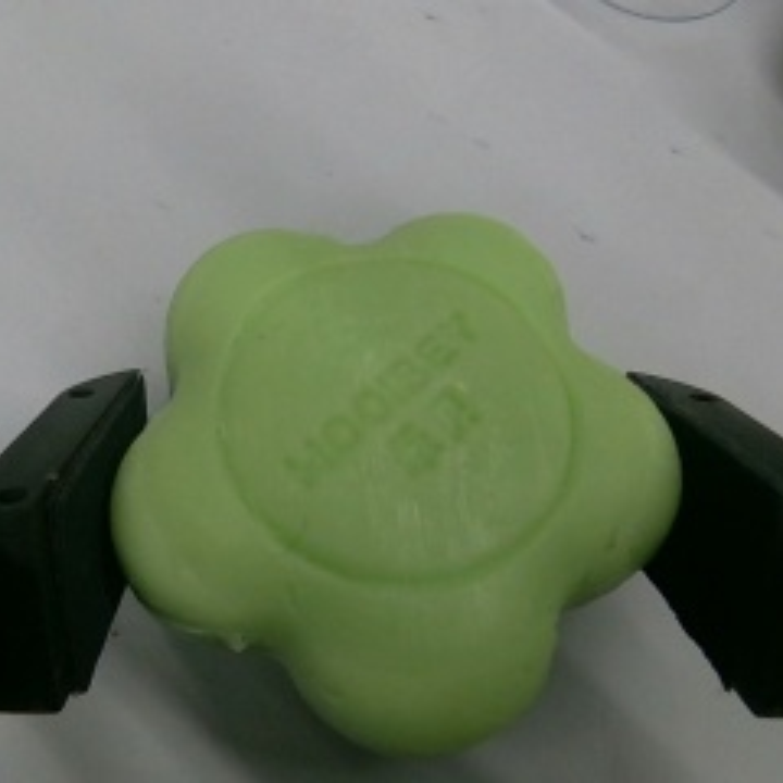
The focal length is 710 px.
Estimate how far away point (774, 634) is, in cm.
6.9
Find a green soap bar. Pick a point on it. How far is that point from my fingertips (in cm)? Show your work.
Where the fingertips would meet: pixel (374, 432), depth ≈ 11.2 cm
Green soap bar: pixel (399, 477), depth ≈ 6.6 cm
Ahead = object depth - fingertip depth = 6.6 - 11.2 = -4.6 cm
Right of the fingertips ≈ -0.1 cm
Down from the fingertips ≈ 0.2 cm
Total distance = √(ahead² + right² + down²) = √((-4.6)² + (-0.1)² + 0.2²) = 4.6 cm
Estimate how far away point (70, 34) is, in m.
0.132
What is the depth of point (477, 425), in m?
0.067
